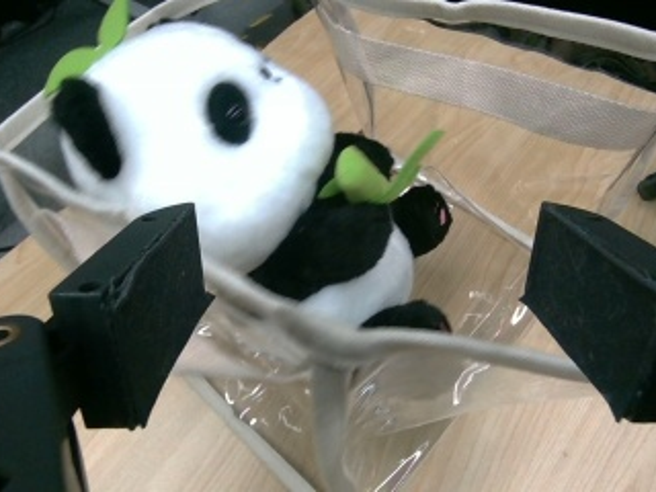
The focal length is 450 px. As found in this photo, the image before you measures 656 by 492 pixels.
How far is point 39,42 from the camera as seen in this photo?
1.809 m

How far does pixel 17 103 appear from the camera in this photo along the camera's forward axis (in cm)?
161.4

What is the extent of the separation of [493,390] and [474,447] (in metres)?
0.039

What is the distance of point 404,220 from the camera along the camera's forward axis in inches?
11.23

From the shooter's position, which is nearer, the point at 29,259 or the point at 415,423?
the point at 415,423

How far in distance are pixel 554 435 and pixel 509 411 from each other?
29 mm

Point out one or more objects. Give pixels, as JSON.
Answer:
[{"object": "panda", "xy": [214, 154]}]

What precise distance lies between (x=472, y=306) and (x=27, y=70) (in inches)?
78.64

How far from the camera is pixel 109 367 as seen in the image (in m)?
0.071

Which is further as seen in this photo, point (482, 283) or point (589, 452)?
point (482, 283)

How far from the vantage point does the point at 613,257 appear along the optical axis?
0.246 ft

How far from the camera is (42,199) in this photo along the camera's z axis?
18.7 cm

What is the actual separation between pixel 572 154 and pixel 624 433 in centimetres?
23.0

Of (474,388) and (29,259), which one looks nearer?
(474,388)

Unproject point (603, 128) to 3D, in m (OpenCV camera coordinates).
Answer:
(0.131, -0.056, 0.206)

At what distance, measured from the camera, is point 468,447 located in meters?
0.276

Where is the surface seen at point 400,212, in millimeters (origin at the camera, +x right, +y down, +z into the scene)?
(47, -22, 286)

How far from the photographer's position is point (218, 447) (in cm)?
29.4
